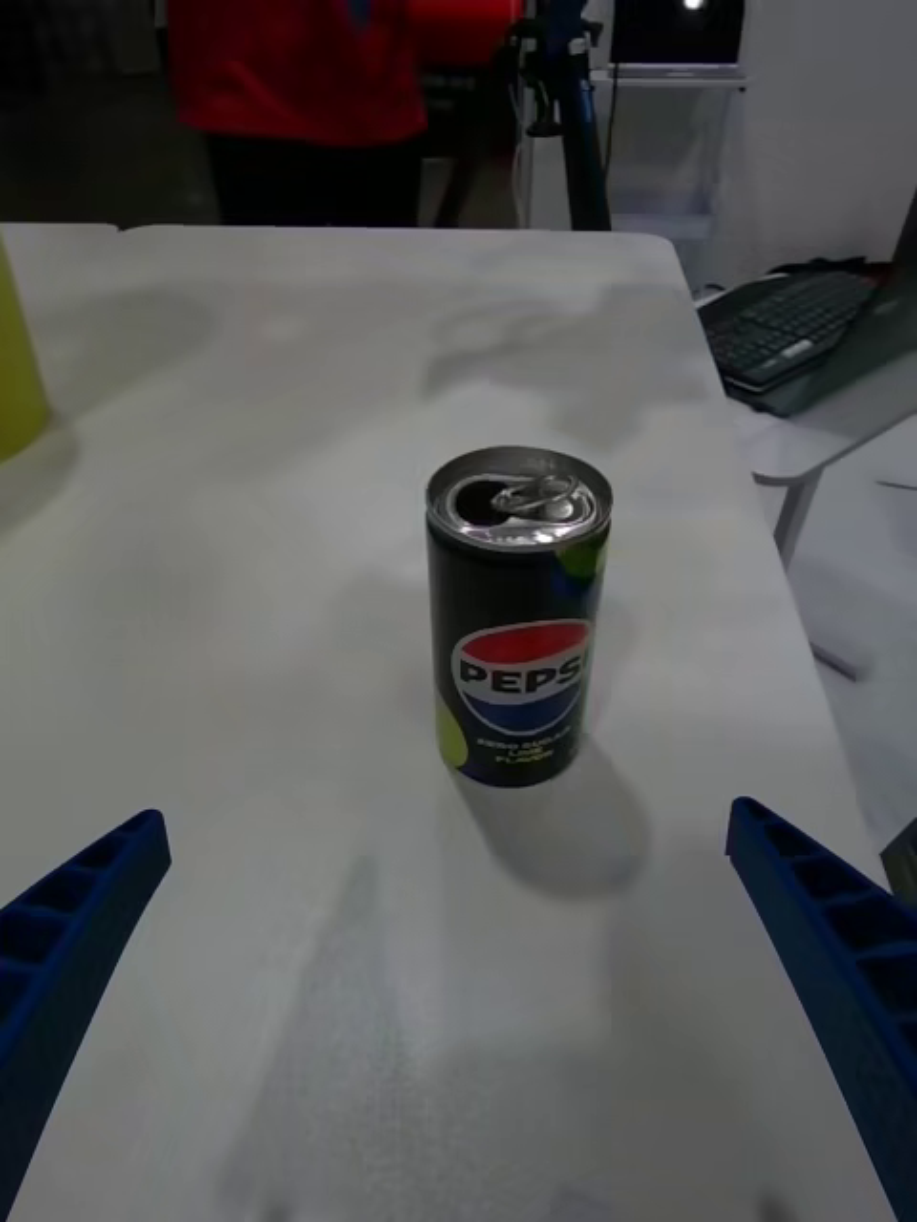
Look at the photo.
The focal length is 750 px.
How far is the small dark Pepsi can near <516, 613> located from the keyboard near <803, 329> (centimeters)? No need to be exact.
About 91 centimeters.
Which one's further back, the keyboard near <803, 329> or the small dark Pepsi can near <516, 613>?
The keyboard.
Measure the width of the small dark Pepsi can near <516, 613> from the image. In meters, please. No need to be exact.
About 0.05 meters.
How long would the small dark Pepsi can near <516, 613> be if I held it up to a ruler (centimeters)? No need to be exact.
About 11 centimeters.
